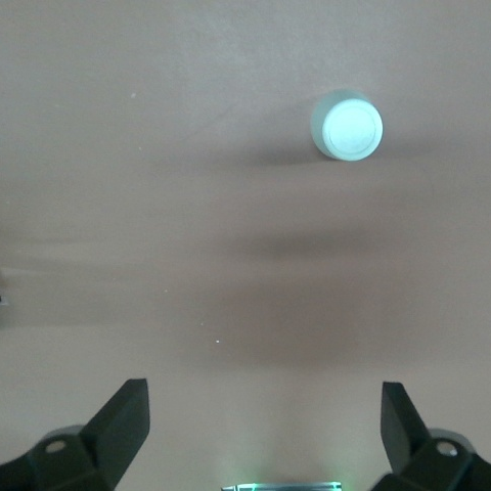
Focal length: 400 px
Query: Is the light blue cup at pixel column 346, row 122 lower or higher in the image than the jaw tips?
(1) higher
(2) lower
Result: 1
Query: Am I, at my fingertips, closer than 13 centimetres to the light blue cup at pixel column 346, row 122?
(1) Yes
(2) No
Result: 2
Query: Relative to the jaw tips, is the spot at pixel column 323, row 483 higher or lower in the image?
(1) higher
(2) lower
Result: 2
